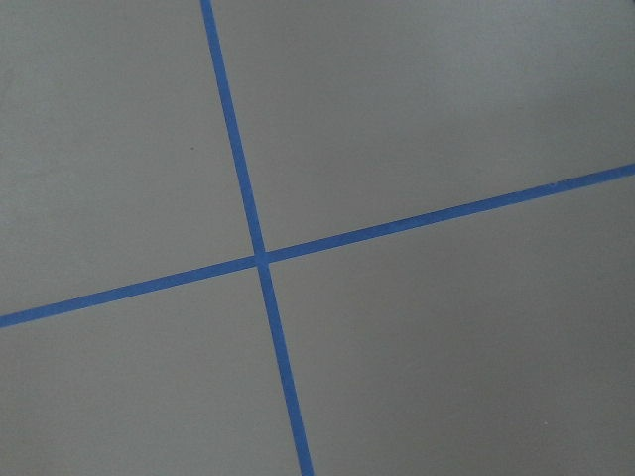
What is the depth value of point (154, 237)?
40 cm from the camera.
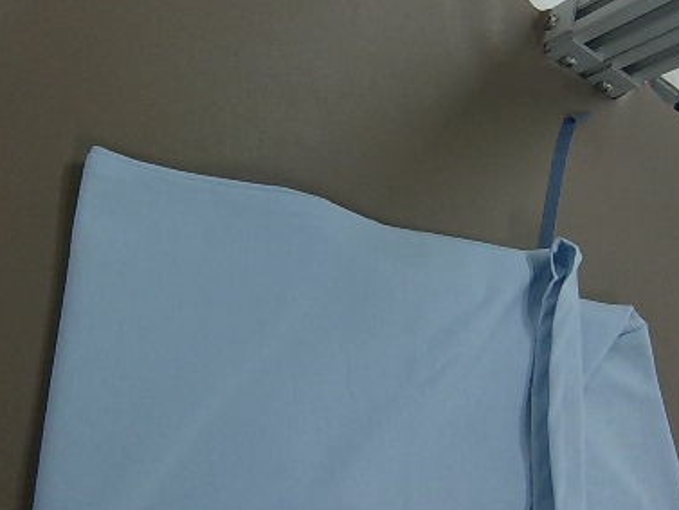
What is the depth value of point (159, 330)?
35 cm from the camera.
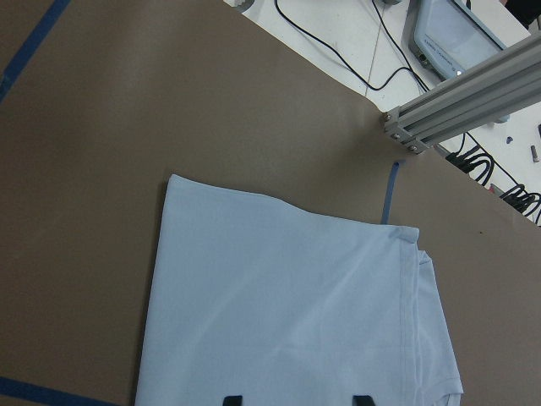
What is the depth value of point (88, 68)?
33 cm from the camera.
